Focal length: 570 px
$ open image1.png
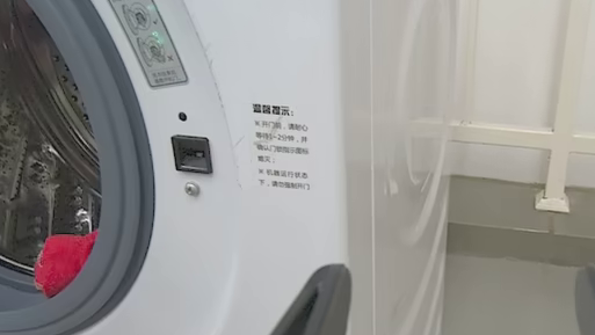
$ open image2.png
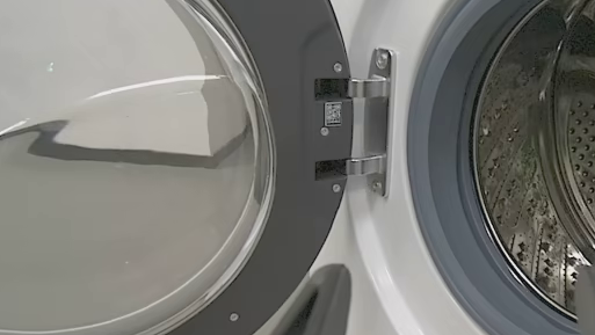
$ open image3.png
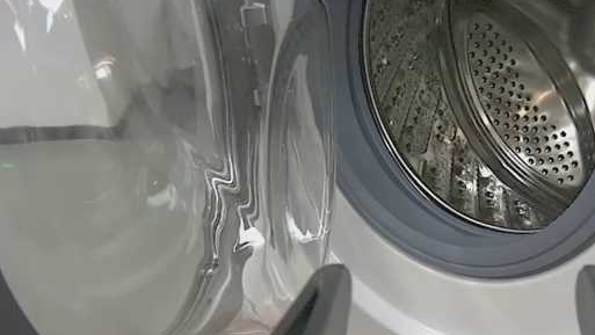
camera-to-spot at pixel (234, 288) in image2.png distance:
51.4 cm
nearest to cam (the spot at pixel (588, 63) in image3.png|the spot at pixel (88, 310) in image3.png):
the spot at pixel (88, 310) in image3.png
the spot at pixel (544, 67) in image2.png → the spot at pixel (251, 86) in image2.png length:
40.6 cm
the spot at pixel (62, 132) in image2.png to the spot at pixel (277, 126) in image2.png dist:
15.1 cm
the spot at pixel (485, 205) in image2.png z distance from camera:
55.3 cm
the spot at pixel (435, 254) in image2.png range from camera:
51.0 cm
